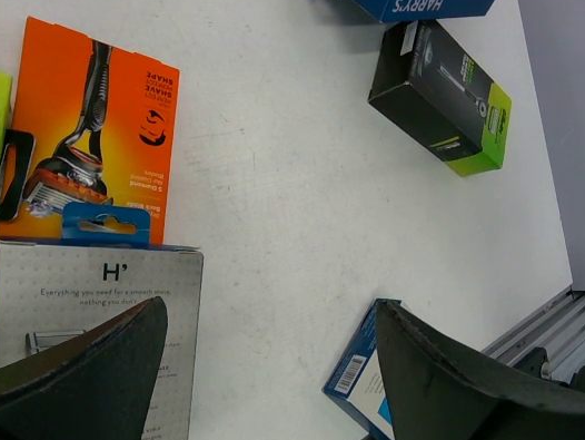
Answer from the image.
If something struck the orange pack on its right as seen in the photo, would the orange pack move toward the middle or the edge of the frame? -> the edge
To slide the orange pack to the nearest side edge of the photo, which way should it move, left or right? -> left
